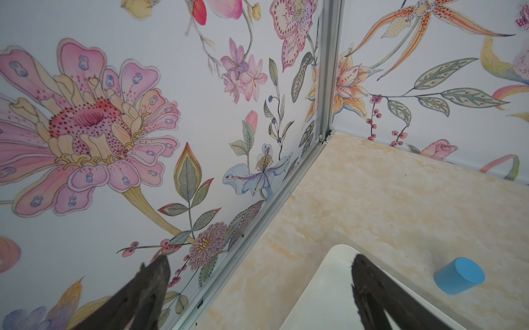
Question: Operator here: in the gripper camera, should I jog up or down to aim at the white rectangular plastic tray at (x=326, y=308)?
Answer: Down

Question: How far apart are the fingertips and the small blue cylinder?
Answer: 30.7cm

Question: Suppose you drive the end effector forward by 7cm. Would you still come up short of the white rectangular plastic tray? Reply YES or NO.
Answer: YES

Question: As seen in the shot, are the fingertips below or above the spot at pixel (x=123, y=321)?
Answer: Above

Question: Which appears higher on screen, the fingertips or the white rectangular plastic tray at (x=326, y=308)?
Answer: The fingertips

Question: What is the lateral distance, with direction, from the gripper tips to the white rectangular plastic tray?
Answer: 9.6cm to the right

